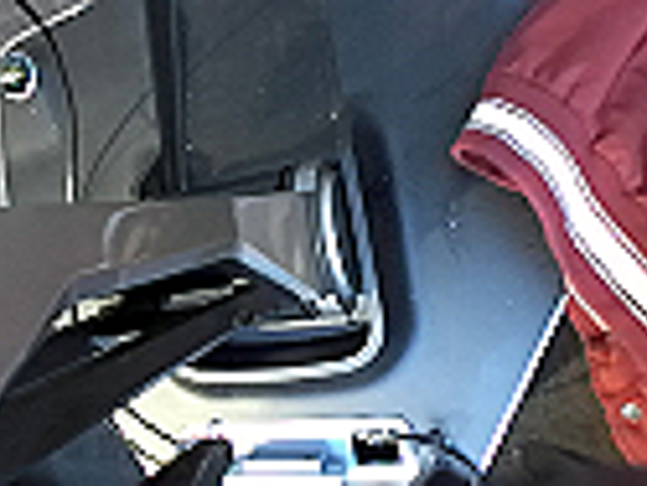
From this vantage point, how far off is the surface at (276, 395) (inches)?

16.4 inches.

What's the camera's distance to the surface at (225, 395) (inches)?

17.0 inches.

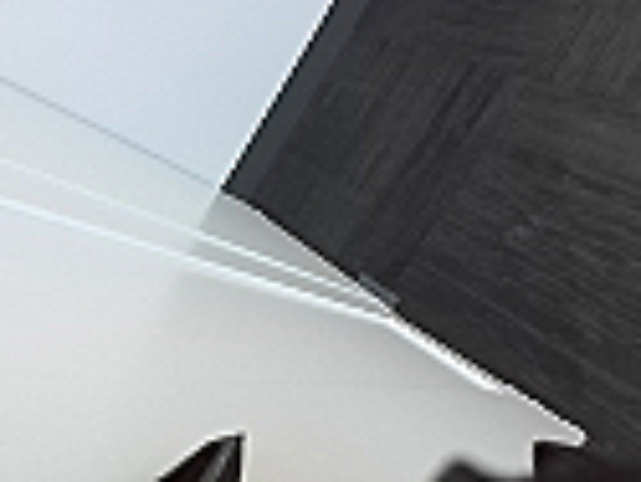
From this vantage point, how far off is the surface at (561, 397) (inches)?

28.4 inches.

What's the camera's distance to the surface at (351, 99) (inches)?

45.4 inches.

